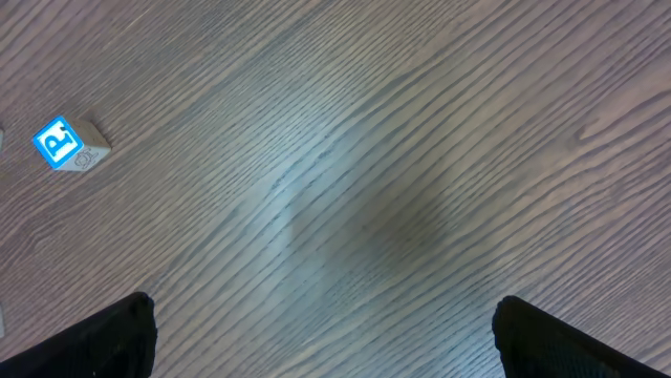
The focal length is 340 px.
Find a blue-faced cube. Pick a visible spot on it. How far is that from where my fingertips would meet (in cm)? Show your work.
Where the fingertips would meet: pixel (331, 312), depth ≈ 9.5 cm
Blue-faced cube: pixel (70, 143), depth ≈ 24.9 cm
Ahead = object depth - fingertip depth = 24.9 - 9.5 = 15.4 cm
Right of the fingertips ≈ -19.3 cm
Down from the fingertips ≈ -6.8 cm
Straight-line distance = √(ahead² + right² + down²) = √(15.4² + (-19.3)² + (-6.8)²) = 25.6 cm
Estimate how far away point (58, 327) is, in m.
0.284
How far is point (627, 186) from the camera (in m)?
0.256
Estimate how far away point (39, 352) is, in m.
0.061
